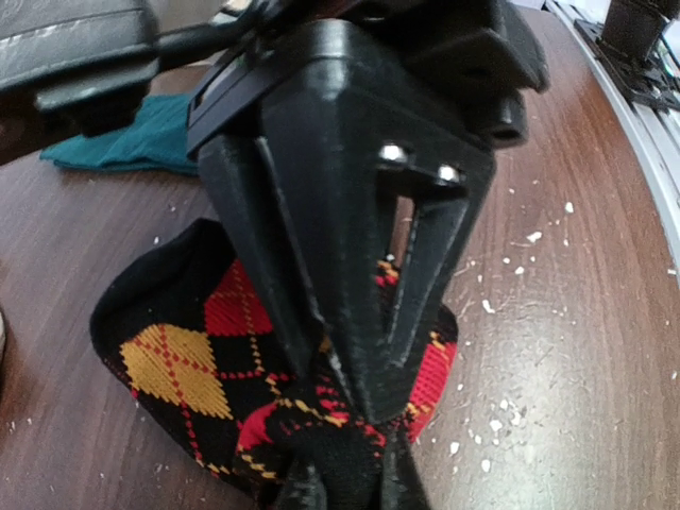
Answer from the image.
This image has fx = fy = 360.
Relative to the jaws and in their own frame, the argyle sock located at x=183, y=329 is 0.06 metres left, 0.01 metres up and 0.04 metres forward.
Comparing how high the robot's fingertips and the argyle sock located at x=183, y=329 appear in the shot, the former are lower.
